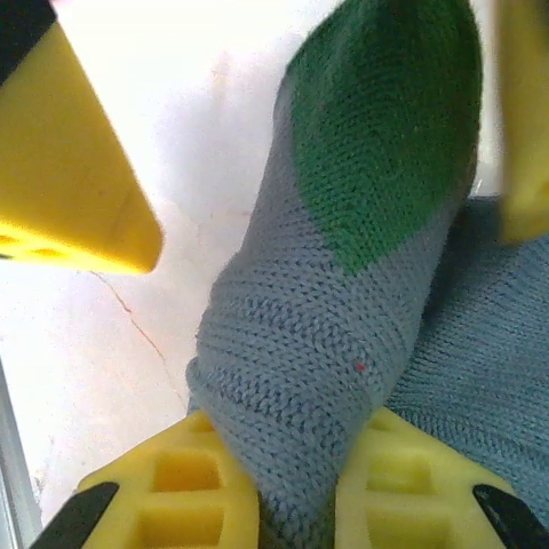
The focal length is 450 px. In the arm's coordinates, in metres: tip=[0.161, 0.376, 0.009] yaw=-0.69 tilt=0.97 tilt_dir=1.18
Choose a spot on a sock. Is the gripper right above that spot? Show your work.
Sock: at (308, 332)
Where the gripper would land: (295, 435)
Gap right in the picture: about 0.016 m
Gap up in the picture: about 0.011 m
Picture right, in the arm's axes = (cos(yaw), sin(yaw)) = (cos(-0.69), sin(-0.69)) = (0.771, -0.637)
Picture up, in the arm's axes = (-sin(yaw), cos(yaw)) = (0.637, 0.771)
Move = gap right * picture right + gap up * picture up = 0.016 * (0.771, -0.637) + 0.011 * (0.637, 0.771) = (0.019, -0.002) m
Target = tip + move = (0.161, 0.376) + (0.019, -0.002) = (0.180, 0.374) m
Distance to move = sqrt(0.019^2 + (-0.002)^2) = 0.019 m
Lined up (within 0.02 m)? 0.019 < 0.02, so yes
